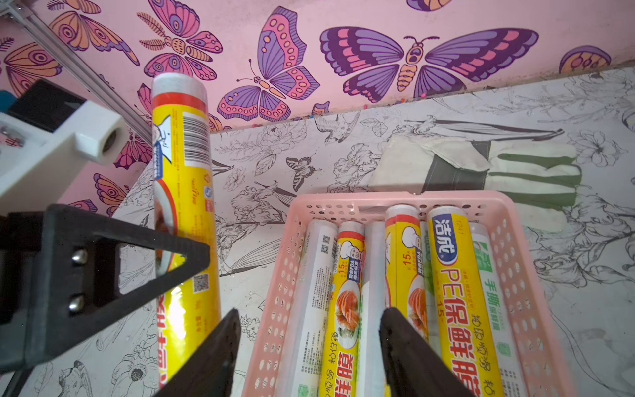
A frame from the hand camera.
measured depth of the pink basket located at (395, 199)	274mm.
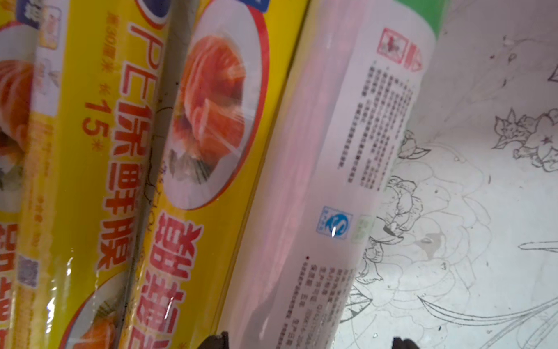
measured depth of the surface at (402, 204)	131mm.
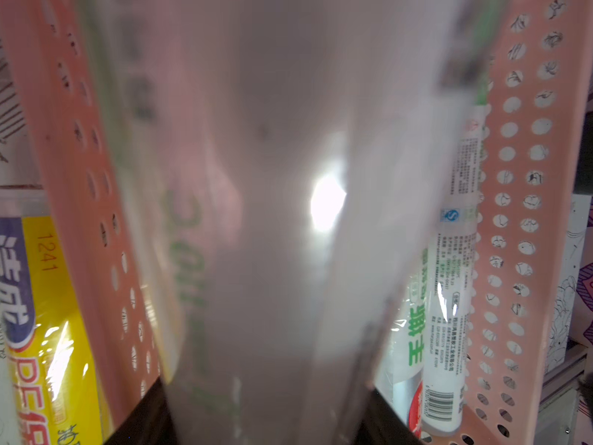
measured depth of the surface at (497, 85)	171mm.
